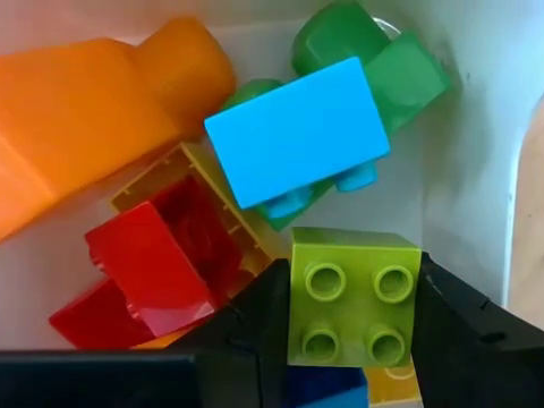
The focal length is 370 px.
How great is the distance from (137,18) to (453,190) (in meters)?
0.123

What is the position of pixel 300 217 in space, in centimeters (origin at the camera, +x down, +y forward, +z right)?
(0.5, 13.9, 1.1)

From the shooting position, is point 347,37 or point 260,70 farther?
point 260,70

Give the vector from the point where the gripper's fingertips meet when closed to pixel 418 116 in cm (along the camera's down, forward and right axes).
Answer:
(-5.2, 1.9, 3.1)

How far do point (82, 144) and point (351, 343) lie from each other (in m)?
0.075

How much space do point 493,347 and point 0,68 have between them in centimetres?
9.9

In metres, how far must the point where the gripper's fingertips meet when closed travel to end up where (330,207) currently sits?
0.036

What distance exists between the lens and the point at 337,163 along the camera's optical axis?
6.9 cm

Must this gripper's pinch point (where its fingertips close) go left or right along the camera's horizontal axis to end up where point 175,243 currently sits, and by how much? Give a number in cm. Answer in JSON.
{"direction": "left", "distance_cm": 4.3}

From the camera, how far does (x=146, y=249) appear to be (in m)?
0.090

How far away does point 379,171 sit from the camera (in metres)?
0.133

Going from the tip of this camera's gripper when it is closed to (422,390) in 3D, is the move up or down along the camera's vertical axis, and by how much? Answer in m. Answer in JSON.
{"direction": "down", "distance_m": 0.022}

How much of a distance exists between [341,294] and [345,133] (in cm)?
3.9

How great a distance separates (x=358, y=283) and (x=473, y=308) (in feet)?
0.084

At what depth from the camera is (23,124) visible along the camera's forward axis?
0.243 feet

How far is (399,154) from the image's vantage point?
0.430 ft

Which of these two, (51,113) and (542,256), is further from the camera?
(542,256)

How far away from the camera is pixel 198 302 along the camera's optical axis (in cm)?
9.2

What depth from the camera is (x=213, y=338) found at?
2.45 inches

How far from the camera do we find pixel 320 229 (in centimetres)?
10.6

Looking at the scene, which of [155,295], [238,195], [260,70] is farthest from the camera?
[260,70]

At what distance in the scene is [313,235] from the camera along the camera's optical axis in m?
0.098

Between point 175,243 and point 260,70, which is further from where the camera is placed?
point 260,70

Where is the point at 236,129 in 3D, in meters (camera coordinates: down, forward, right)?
(-0.014, 0.069, -0.006)

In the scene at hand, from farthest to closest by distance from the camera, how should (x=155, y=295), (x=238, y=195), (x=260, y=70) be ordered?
1. (x=260, y=70)
2. (x=155, y=295)
3. (x=238, y=195)

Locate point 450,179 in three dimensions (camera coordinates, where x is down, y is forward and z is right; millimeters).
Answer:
(-9, 125, 64)

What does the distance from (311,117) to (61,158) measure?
0.051m
